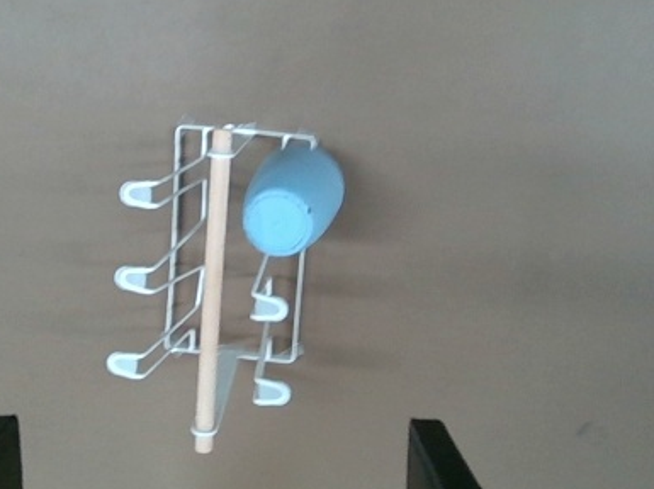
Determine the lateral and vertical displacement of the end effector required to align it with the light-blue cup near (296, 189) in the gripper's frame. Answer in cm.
4.0 centimeters right; 4.8 centimeters up
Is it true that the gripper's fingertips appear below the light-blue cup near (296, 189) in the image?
yes
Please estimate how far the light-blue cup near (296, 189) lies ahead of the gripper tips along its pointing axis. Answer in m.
0.330 meters
